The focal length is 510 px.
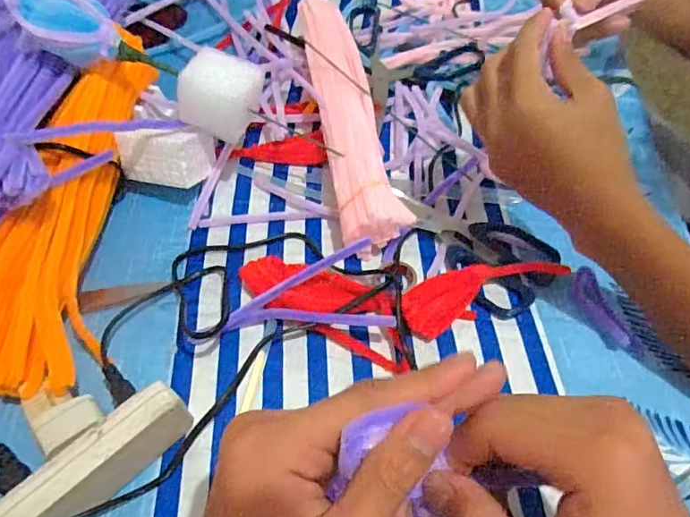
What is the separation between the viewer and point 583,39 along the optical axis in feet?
1.356

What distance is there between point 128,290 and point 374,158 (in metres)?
0.216

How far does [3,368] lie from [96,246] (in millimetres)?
127

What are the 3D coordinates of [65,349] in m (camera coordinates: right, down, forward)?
(-0.176, 0.058, 0.324)

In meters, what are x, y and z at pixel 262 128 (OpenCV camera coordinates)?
(-0.077, -0.122, 0.492)

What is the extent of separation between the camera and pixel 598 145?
30.3 centimetres

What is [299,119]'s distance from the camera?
0.490 metres

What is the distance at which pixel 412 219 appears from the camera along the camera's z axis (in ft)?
1.271

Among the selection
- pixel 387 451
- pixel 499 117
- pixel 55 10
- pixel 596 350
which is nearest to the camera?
pixel 387 451

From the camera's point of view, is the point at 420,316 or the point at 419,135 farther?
the point at 419,135

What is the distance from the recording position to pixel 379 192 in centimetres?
38.9

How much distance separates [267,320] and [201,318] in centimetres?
5.1

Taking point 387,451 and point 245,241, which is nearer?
point 387,451

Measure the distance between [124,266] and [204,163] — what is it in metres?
0.106

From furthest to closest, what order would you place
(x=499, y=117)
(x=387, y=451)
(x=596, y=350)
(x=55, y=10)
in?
(x=55, y=10) > (x=596, y=350) > (x=499, y=117) > (x=387, y=451)

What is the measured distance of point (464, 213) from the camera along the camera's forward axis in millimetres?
430

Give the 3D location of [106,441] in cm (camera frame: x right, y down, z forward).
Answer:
(-13.1, 10.1, 27.8)

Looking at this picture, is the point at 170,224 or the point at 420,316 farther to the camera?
the point at 170,224

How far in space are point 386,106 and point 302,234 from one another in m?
0.173

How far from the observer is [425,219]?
1.377 ft

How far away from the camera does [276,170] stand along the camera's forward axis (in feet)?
1.534

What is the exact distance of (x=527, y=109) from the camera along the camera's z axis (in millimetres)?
304

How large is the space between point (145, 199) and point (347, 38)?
0.246 metres
